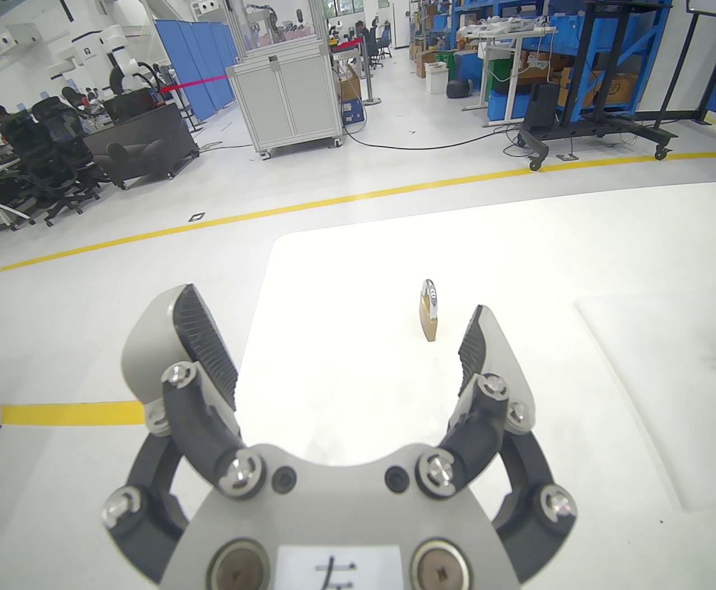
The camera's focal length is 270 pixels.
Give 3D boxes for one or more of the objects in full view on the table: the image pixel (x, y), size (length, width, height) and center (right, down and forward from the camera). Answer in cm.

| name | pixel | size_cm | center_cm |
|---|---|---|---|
| brass padlock | [428, 301] | [3.2, 1.2, 6.0] | [7.0, 1.9, 27.1] |

